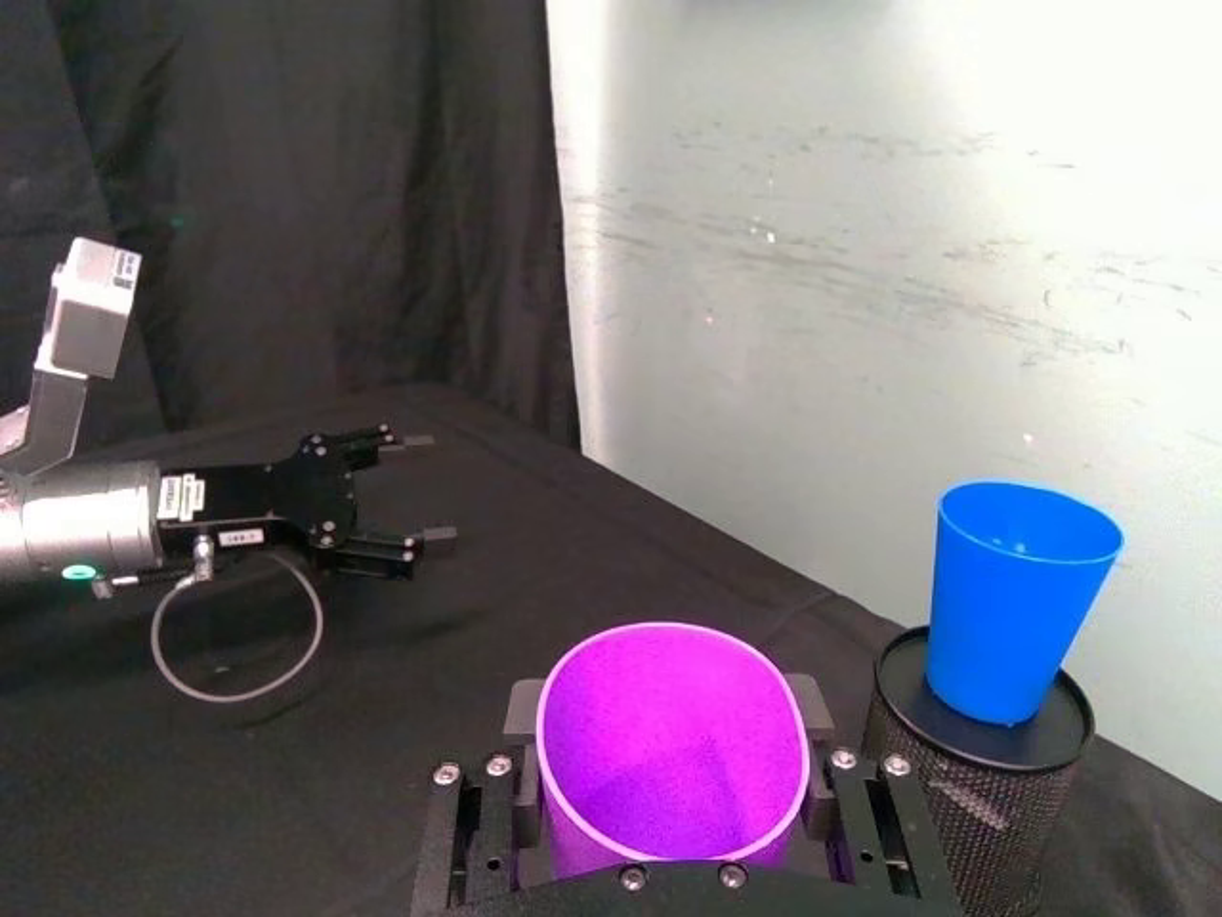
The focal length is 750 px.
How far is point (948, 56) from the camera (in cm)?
65.4
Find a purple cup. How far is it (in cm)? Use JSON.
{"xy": [673, 734], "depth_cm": 16.7}
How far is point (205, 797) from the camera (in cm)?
37.2
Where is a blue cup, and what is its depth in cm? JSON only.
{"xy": [982, 660], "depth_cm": 28.3}
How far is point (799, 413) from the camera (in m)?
0.891
